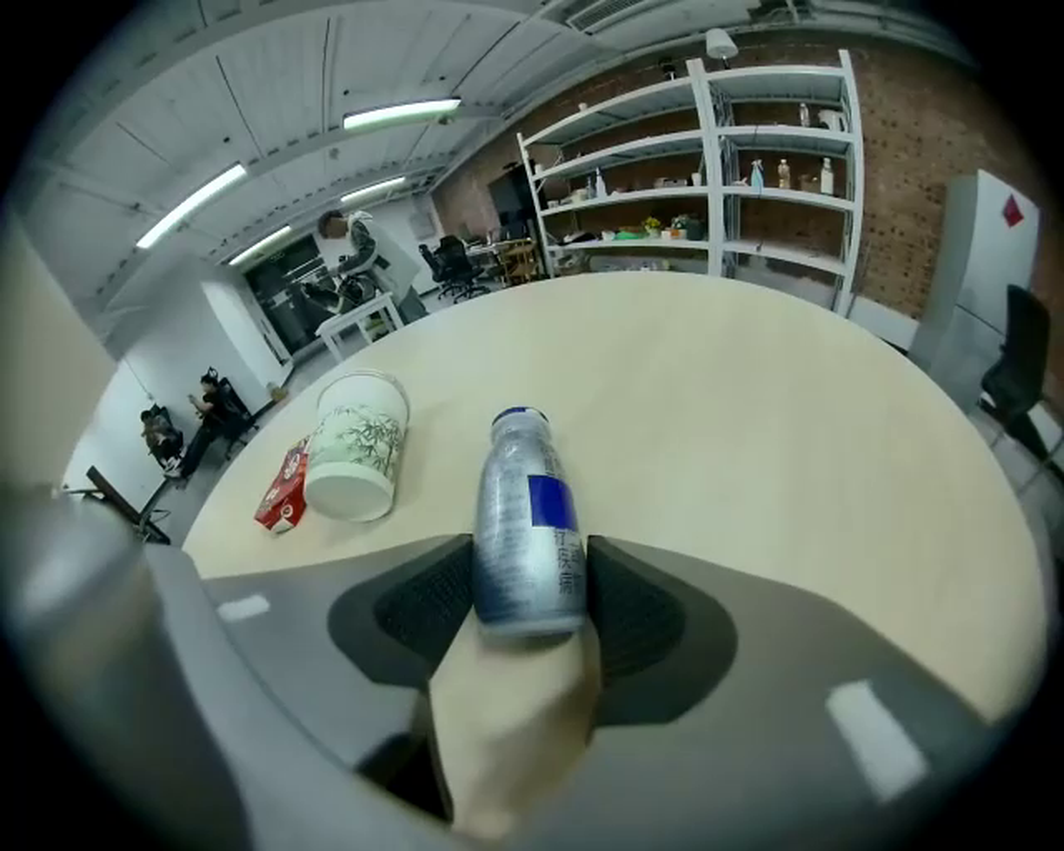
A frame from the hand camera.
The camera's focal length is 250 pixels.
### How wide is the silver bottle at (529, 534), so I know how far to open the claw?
about 4.0 centimeters

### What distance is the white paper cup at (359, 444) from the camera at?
about 13.9 centimeters

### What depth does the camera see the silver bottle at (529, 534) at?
about 8.8 centimeters

